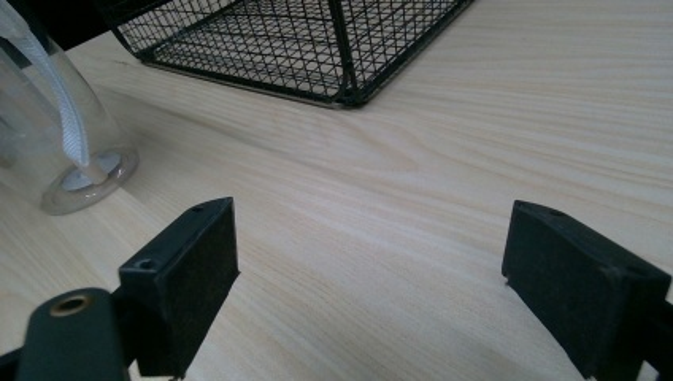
### depth from camera for the spot at (367, 275)
0.142 metres

### Compare the depth of the spot at (484, 59) and the spot at (343, 277). Which is farther?
the spot at (484, 59)

### So how far away from us is the spot at (575, 57) in this picture?
0.213 metres

### which one is more distant the spot at (559, 91) or the spot at (476, 21)
the spot at (476, 21)

### If I'm looking through this camera, how far away is the spot at (324, 208)?
0.173 metres

### Distance from the spot at (484, 59) to the spot at (324, 208)?
0.159 metres

